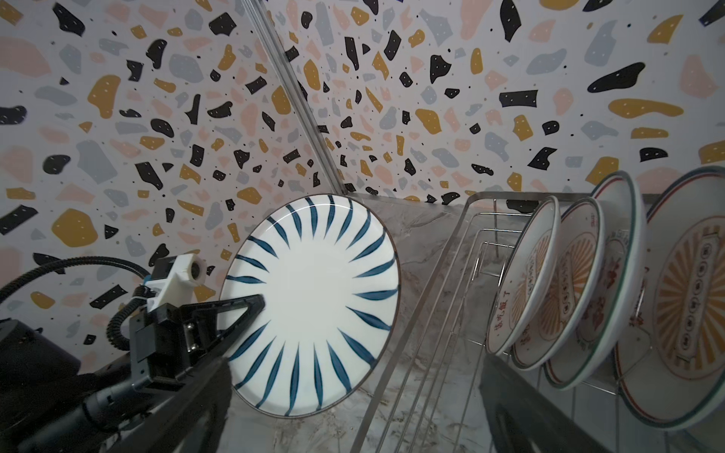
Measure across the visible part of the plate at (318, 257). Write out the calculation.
True size ≈ 20.3 cm
Edge pixels: (299, 199), (325, 409)
Size in the image = √((325 − 299)² + (409 − 199)²) = 212 px
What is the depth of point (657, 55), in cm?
29.1
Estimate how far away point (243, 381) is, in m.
0.243
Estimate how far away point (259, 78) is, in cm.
64.2
